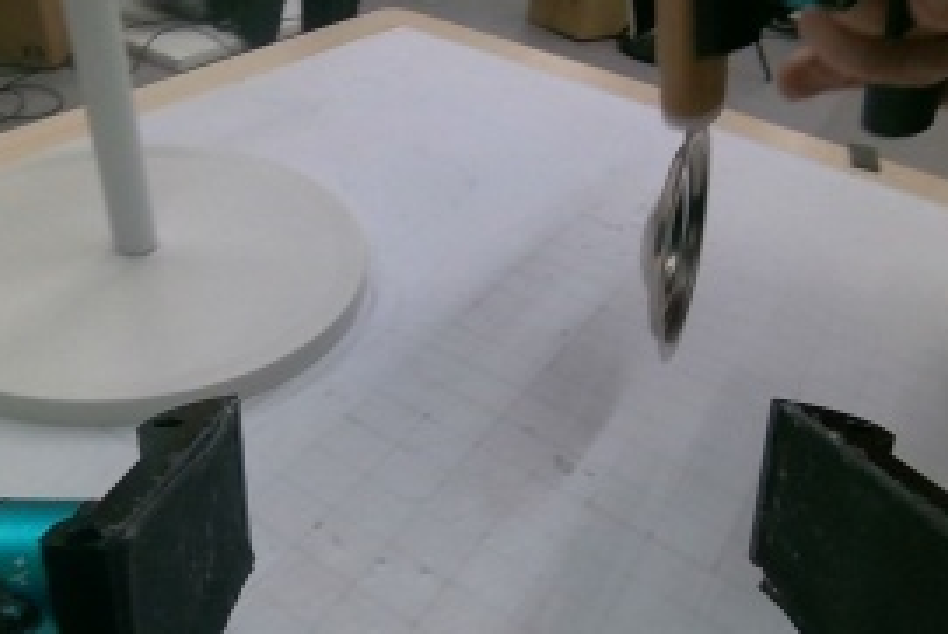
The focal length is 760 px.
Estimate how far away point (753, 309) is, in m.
0.382
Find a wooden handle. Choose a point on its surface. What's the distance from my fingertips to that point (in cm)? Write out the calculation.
Where the fingertips would meet: at (492, 459), depth: about 11.4 cm
Wooden handle: at (690, 75), depth: about 18.7 cm
Forward = object depth - fingertip depth = 18.7 - 11.4 = 7.3 cm
Right of the fingertips: about 5.6 cm
Down from the fingertips: about -9.0 cm
Total distance = sqrt(forward^2 + right^2 + down^2) = sqrt(7.3^2 + 5.6^2 + (-9.0)^2) = 12.9 cm
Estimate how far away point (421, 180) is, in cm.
44.2
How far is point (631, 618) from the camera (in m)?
0.242
